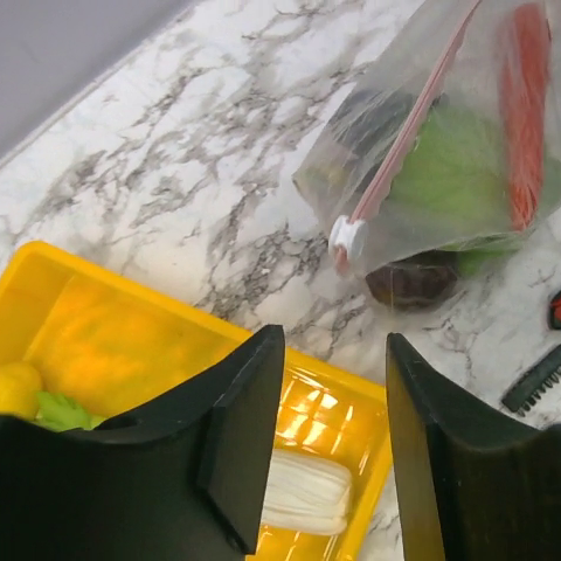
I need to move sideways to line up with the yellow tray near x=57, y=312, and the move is 28.2 centimeters left.
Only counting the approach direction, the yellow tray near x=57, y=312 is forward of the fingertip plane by 18.6 centimeters.
